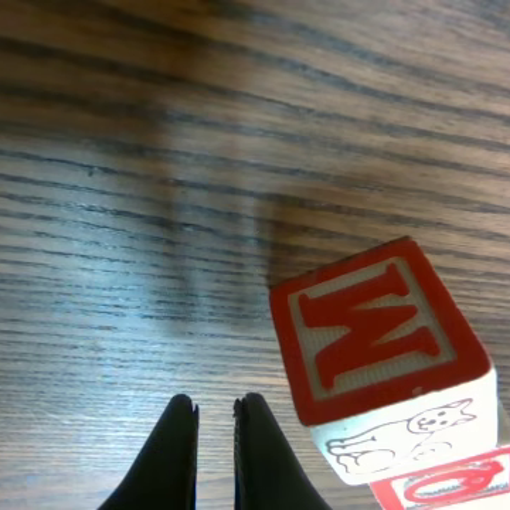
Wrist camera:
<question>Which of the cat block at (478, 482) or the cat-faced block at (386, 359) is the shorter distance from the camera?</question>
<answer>cat-faced block</answer>
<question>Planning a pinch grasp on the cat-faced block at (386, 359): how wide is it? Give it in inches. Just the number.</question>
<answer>1.2</answer>
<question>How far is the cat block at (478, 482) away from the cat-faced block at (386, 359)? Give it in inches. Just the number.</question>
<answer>1.8</answer>
